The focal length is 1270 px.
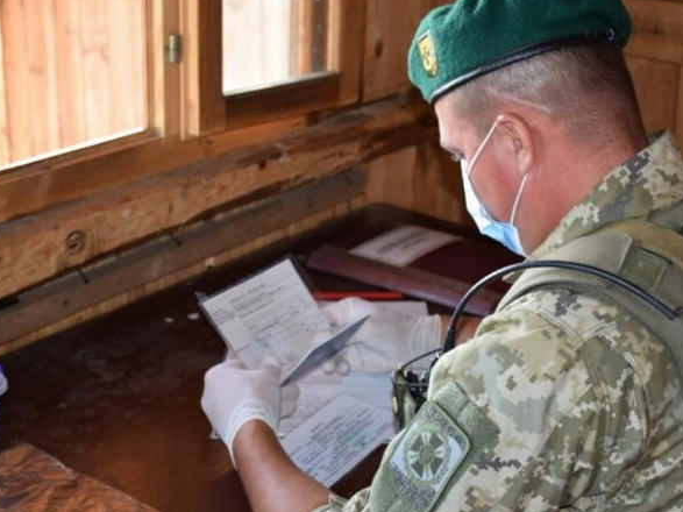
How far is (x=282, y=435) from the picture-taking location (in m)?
1.65

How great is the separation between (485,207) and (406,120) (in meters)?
1.16

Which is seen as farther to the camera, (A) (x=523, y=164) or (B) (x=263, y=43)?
(B) (x=263, y=43)

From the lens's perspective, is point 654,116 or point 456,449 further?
point 654,116

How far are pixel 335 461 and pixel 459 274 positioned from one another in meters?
0.67

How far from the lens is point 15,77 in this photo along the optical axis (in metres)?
1.82

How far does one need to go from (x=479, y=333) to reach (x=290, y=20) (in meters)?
1.17

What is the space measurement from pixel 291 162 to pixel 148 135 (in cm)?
31

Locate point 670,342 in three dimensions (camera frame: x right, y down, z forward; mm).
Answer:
(305, 80, 1164)

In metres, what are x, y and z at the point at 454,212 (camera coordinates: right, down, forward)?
(0.25, -0.10, 2.79)

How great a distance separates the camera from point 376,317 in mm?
1858

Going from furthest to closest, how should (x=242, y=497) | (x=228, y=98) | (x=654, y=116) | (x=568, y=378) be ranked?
(x=654, y=116), (x=228, y=98), (x=242, y=497), (x=568, y=378)

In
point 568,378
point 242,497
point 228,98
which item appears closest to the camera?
point 568,378

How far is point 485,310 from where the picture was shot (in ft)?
6.58

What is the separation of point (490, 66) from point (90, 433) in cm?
74

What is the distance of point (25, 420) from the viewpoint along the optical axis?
1.70 m

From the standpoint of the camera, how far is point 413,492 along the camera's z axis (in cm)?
117

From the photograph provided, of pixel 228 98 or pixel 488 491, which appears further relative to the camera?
pixel 228 98

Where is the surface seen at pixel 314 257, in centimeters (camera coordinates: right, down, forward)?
(-5, 0, 222)

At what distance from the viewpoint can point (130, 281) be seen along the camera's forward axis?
2.06 meters

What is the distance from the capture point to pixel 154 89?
2031mm

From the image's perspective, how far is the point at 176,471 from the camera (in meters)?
1.59

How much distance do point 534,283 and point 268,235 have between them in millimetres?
1180
